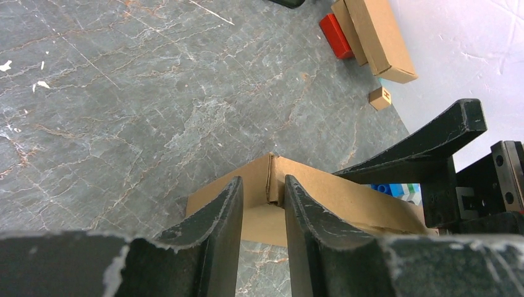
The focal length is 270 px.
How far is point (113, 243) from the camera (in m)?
0.033
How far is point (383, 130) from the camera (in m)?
0.535
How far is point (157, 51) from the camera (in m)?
0.283
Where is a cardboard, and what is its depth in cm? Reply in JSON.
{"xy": [377, 29], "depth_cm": 45.8}
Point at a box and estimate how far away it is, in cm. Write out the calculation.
Pixel: (379, 96)
Edges: (370, 104), (390, 93)
Size in the image = sqrt((390 - 370)**2 + (104 - 93)**2) = 23 px
True size ~ 4.4 cm
Distance from the camera = focal length * true size / size in the image = 270 * 4.4 / 23 = 51.7 cm
